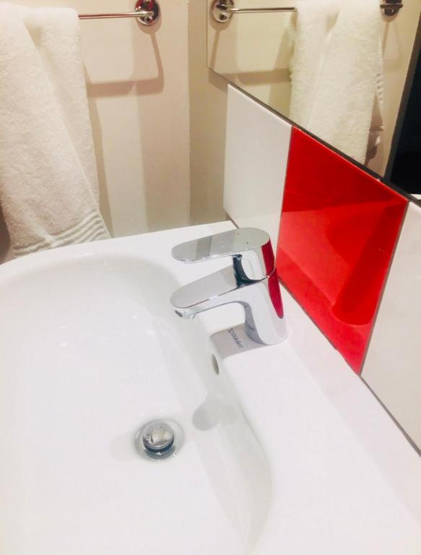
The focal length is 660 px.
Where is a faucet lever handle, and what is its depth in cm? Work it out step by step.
Location: (234, 248)
Edge pixels: (175, 246), (273, 254)
Size in pixels = sqrt((273 - 175)^2 + (254 - 246)^2) = 98 px
True size: about 10.8 cm
Distance from the camera = focal length * true size / size in pixels = 660 * 10.8 / 98 = 72.7 cm
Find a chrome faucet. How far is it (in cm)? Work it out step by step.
Location: (235, 281)
Edge pixels: (190, 241), (285, 326)
Size in pixels = sqrt((285 - 190)^2 + (326 - 241)^2) = 127 px
True size: about 14.2 cm
Distance from the camera = focal length * true size / size in pixels = 660 * 14.2 / 127 = 73.8 cm
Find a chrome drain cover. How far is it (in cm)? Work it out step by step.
Location: (157, 439)
Edge pixels: (136, 446), (180, 431)
Size in pixels = sqrt((180 - 136)^2 + (446 - 431)^2) = 46 px
True size: about 5.5 cm
Distance from the camera = focal length * true size / size in pixels = 660 * 5.5 / 46 = 78.9 cm
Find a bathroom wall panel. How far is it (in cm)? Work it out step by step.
Location: (337, 241)
Edge pixels: (318, 142), (357, 371)
Size in pixels = sqrt((357 - 318)^2 + (371 - 142)^2) = 232 px
True size: about 26.4 cm
Distance from the camera = focal length * true size / size in pixels = 660 * 26.4 / 232 = 75.1 cm
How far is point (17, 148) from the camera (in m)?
1.012
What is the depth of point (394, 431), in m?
0.697
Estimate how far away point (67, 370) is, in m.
0.879
